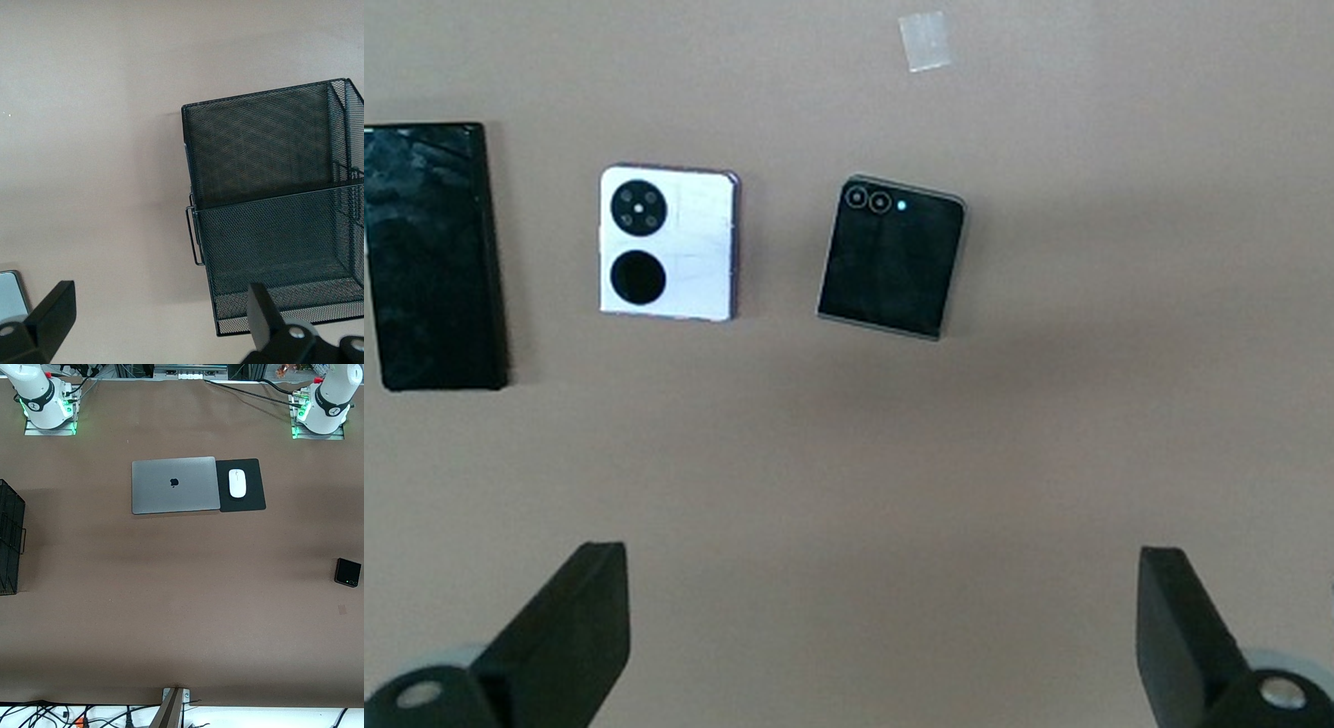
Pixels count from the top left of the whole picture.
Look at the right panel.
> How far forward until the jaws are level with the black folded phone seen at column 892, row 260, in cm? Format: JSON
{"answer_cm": 32.9}
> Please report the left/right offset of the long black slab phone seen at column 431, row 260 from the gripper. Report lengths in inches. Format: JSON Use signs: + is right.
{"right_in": -11.1}
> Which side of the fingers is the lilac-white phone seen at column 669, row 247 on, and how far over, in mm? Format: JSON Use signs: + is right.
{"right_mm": -143}
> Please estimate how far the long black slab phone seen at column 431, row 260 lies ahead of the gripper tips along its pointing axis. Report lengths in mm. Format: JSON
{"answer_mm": 333}
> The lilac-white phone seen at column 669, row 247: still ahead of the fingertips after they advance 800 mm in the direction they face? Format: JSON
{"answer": false}
